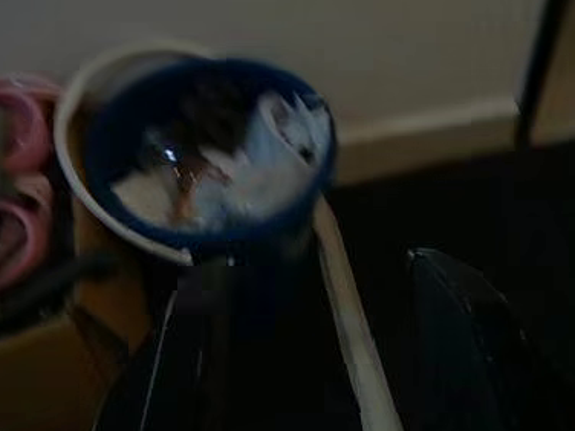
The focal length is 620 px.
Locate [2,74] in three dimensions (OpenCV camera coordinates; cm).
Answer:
(-37.7, -18.7, 80.9)

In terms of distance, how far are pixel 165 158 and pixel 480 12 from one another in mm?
475

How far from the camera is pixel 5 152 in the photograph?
0.678 m

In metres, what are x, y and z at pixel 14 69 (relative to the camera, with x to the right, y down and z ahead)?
(-0.361, -0.193, 0.809)

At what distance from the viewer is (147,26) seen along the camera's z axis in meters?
0.795

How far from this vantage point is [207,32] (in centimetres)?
81.7

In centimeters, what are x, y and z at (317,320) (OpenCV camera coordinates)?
(4.2, 15.0, 91.3)

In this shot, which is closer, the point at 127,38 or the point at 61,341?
the point at 61,341

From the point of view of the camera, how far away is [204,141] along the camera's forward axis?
2.606 feet

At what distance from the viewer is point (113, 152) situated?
79.2 cm

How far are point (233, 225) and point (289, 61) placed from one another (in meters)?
0.285

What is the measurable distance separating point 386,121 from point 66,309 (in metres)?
0.587

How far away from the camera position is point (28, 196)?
69.5 centimetres

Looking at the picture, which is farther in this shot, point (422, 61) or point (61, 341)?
point (422, 61)

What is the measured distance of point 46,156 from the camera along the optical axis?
0.712 metres

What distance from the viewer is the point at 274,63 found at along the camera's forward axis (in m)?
0.877

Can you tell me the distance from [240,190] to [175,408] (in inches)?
26.25

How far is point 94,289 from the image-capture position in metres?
0.653

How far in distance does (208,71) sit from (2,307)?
390 millimetres

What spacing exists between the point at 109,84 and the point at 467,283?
2.620 feet

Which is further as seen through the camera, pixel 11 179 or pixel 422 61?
pixel 422 61
